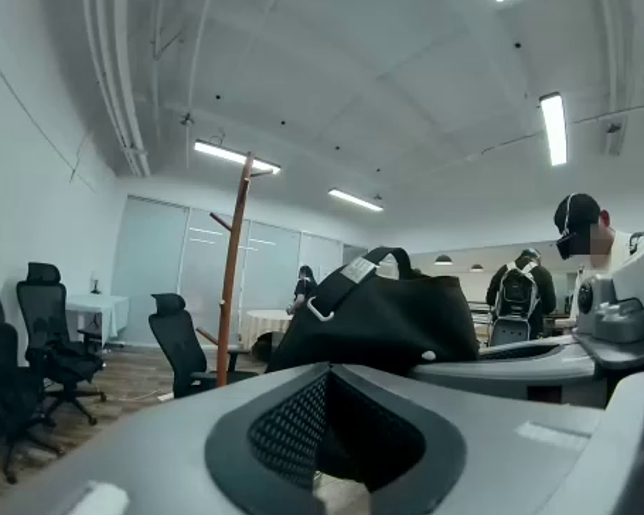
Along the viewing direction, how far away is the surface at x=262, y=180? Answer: 3.926m.
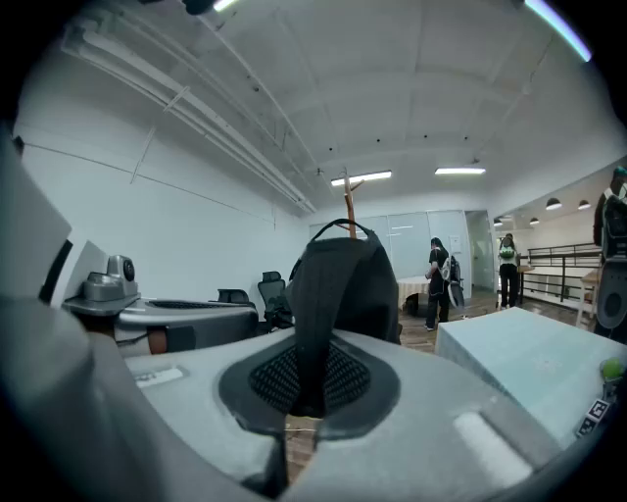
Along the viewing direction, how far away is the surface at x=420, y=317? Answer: 2.498m.
